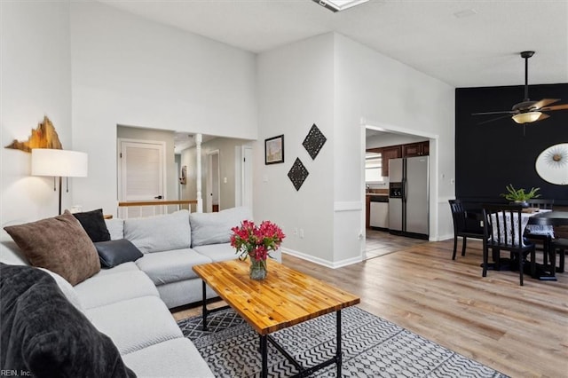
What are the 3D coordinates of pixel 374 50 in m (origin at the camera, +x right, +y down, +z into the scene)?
(1.39, -2.15, 4.45)

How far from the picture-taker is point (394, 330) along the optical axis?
2234 mm

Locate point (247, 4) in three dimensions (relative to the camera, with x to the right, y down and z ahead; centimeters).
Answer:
(-45, -226, 353)

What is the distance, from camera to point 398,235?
20.7 ft

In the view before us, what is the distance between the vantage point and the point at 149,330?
1386 millimetres

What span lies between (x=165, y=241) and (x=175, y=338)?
1.73 metres

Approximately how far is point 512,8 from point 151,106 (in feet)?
15.6

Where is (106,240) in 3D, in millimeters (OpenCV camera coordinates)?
(-1562, 458, 2541)

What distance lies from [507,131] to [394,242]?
9.97 ft

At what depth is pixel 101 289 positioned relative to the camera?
6.11 feet

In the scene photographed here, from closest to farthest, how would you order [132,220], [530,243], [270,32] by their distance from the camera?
1. [132,220]
2. [530,243]
3. [270,32]

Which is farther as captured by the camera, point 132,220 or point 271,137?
point 271,137

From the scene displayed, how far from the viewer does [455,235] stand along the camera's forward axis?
4.21 m

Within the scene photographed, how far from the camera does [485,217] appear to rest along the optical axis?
3426 mm

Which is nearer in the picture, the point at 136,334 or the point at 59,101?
the point at 136,334

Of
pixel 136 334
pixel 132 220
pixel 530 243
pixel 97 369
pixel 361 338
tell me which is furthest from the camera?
pixel 530 243

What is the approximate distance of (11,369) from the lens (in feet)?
1.91

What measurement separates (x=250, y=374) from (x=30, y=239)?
154cm

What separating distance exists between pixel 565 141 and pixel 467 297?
432cm

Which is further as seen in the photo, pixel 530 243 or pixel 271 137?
pixel 271 137

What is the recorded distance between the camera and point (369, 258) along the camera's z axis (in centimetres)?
441

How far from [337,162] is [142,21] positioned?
11.3ft

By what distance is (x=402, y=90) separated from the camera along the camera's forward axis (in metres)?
4.95
